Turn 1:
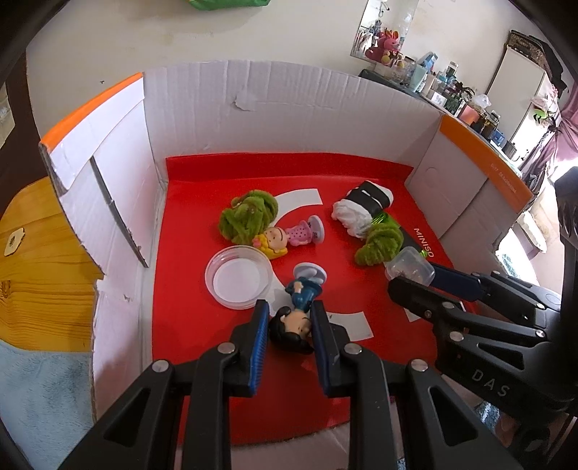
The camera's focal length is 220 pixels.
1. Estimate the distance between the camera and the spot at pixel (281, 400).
~0.098 m.
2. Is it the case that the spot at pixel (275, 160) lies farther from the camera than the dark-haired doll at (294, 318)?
Yes.
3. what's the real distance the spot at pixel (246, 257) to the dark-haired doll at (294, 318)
~0.055 m.
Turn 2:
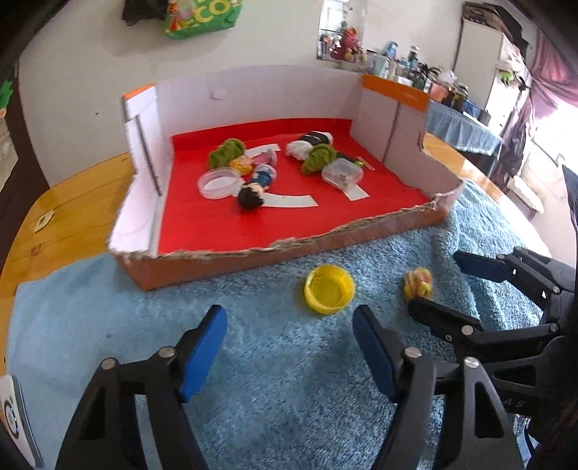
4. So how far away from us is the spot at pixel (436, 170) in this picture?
~0.179 m.
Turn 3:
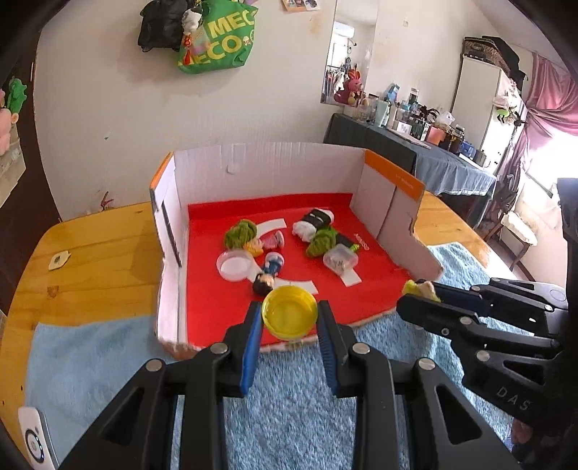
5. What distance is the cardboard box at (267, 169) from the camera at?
~0.285 m.
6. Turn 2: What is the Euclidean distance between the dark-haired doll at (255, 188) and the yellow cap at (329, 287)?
~0.093 m.
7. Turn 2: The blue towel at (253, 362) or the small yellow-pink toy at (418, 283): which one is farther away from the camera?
The small yellow-pink toy.
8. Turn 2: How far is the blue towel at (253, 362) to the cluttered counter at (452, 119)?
~1.139 m.
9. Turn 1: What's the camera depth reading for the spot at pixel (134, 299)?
~0.107 m.
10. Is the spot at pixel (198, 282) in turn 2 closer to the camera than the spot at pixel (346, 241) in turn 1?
Yes.
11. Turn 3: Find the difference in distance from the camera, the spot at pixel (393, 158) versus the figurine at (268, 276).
~0.596 m.
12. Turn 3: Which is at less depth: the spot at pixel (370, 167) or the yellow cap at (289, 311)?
The yellow cap at (289, 311).
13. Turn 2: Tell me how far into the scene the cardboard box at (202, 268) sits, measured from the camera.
~0.122 m.
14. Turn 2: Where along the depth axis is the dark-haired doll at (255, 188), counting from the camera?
~0.167 m.
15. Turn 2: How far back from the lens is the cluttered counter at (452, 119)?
~0.664 m.
